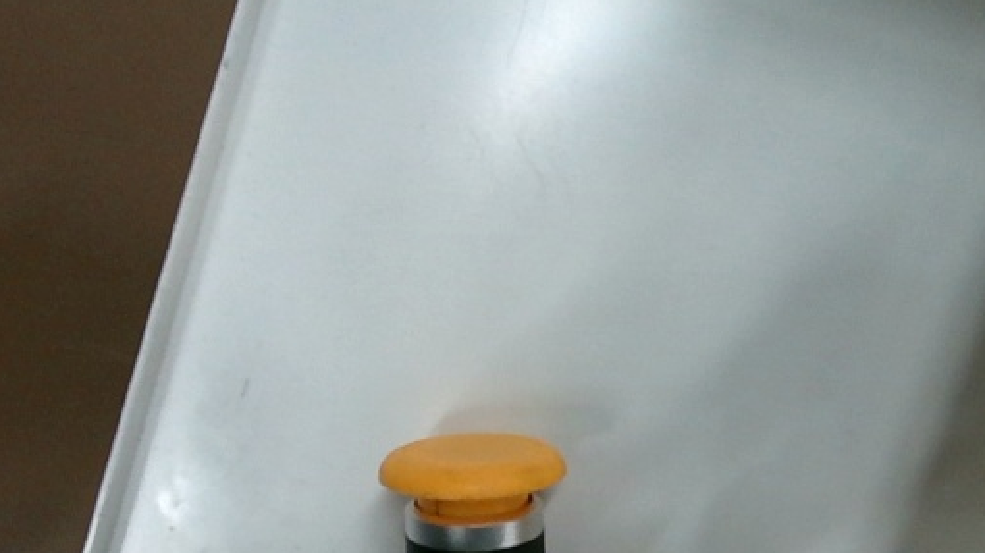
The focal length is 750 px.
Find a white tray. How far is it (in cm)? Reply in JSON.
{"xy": [719, 205], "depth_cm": 17.6}
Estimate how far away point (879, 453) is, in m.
0.182
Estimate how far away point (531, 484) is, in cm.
15.0
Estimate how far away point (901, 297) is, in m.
0.177
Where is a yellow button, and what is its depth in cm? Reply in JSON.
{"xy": [471, 478], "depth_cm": 14.7}
